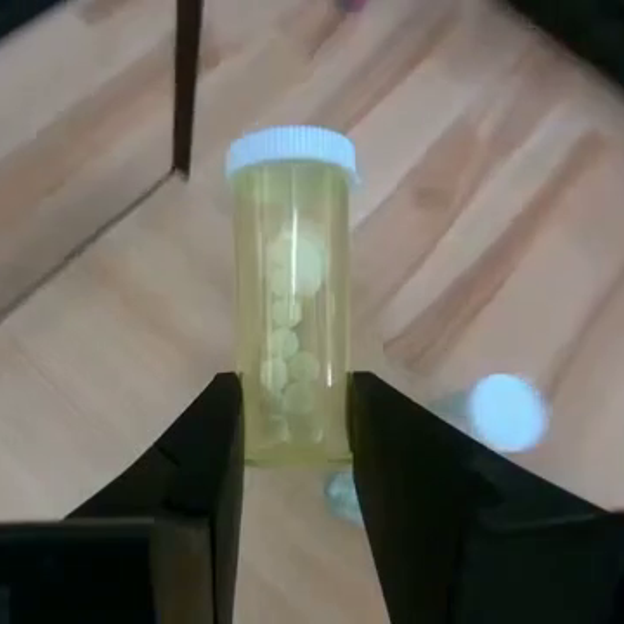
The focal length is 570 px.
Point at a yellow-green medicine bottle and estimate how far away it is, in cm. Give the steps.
Position in the image: (290, 163)
Endpoints: (292, 127), (292, 463)
Span in the image = 463 − 127 = 336 px
True span ≈ 6.3 cm
Distance from the camera = focal length × true span / span in the image = 570 × 6.3 / 336 = 10.7 cm
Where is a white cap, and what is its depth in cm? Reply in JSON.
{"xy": [507, 409], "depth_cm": 18.7}
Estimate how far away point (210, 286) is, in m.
0.253
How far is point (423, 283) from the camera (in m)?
0.321
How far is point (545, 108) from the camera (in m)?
0.383
